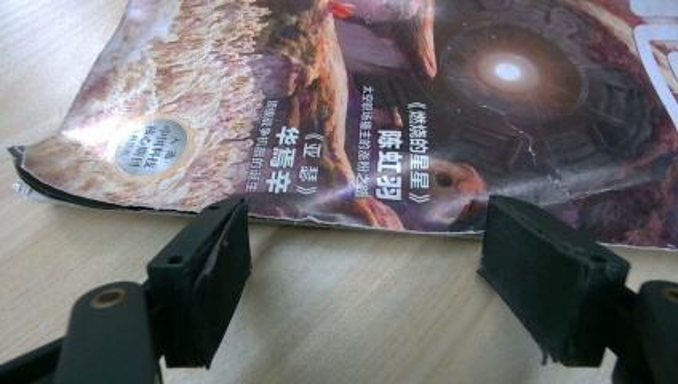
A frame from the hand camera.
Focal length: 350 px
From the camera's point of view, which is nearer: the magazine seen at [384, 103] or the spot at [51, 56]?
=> the magazine seen at [384, 103]
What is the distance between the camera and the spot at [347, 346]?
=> 0.096 meters
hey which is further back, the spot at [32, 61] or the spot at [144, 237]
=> the spot at [32, 61]
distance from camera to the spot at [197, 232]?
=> 0.072 meters
